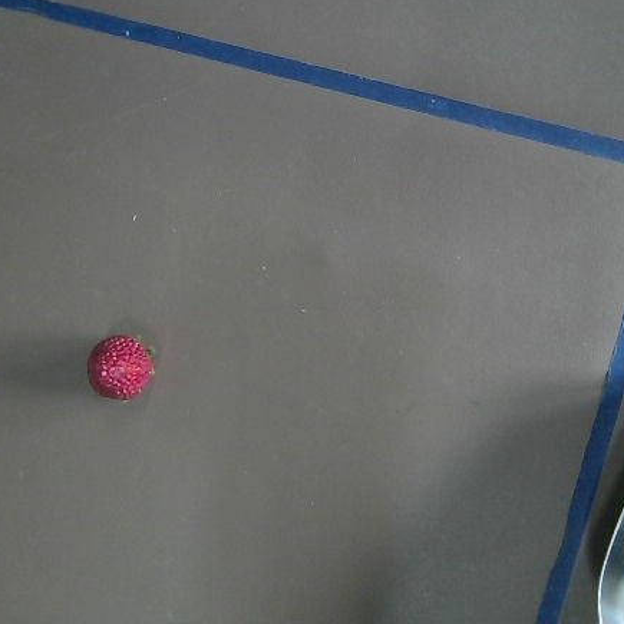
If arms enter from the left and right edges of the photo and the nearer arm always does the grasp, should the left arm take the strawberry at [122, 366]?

yes

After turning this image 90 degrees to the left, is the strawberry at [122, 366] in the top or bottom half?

bottom

